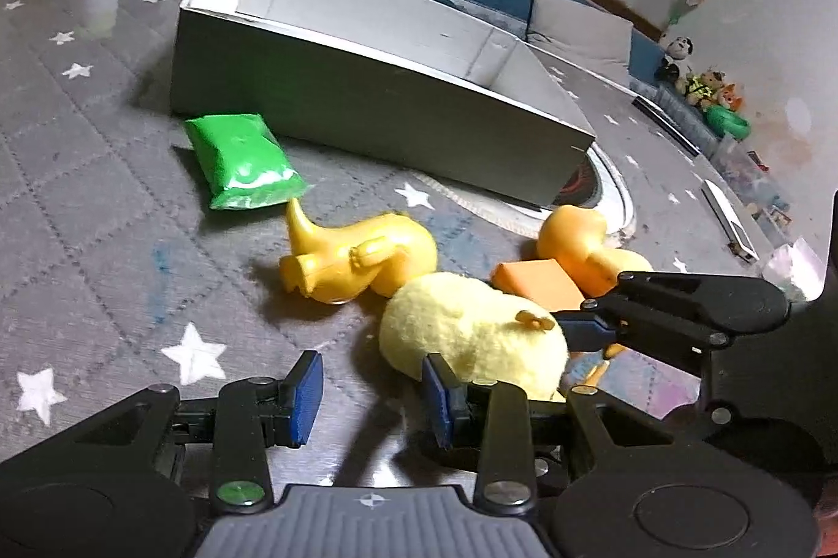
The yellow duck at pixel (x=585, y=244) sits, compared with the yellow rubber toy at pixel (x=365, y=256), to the right in the photo.
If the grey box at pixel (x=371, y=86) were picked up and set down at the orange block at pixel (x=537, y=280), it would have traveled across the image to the right.
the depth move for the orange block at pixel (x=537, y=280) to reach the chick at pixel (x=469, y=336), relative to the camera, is closer
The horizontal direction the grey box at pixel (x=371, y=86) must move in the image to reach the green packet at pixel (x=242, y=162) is left.
